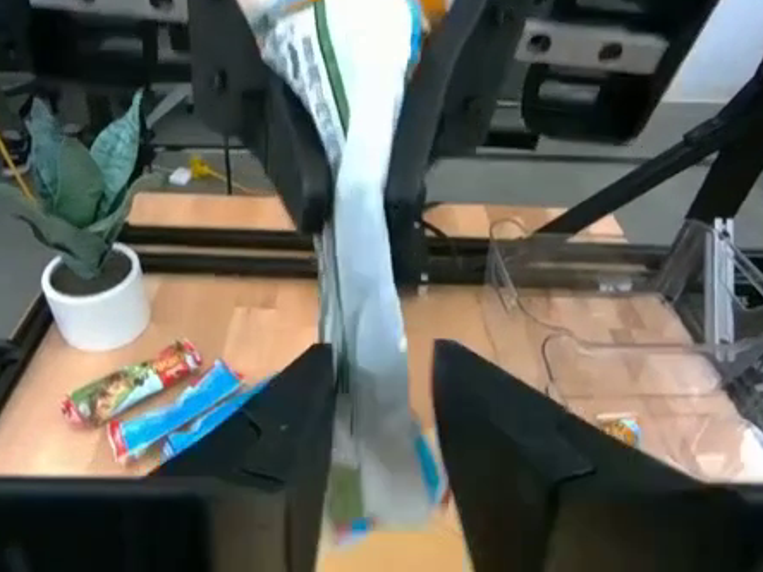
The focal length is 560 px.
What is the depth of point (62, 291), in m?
0.555
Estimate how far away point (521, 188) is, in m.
2.600
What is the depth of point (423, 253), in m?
0.687
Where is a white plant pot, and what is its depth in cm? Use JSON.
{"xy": [102, 320], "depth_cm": 55.9}
